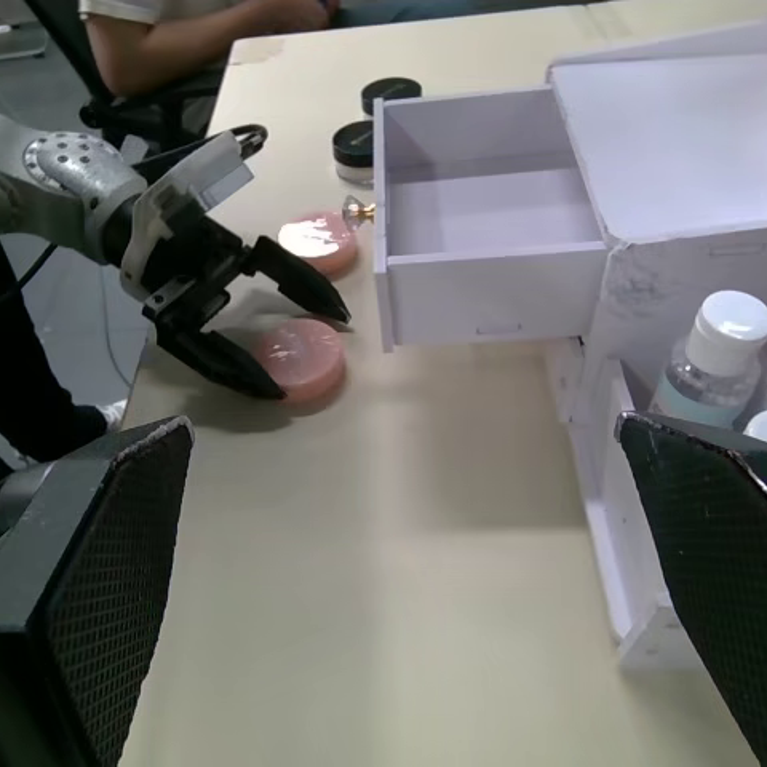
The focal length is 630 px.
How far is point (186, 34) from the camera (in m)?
0.907
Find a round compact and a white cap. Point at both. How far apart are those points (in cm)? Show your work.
Round compact: pixel (299, 352), depth ≈ 34.9 cm
White cap: pixel (732, 326), depth ≈ 19.7 cm
Difference across the image ≈ 15.0 cm
Depth difference = 34.9 - 19.7 = 15.2 cm
Straight-line distance = √(difference across the image² + depth difference²) = √(15.0² + 15.2²) = 21.4 cm
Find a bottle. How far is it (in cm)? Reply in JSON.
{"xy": [708, 382], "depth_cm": 21.1}
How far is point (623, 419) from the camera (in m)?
0.106
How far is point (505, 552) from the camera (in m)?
0.265
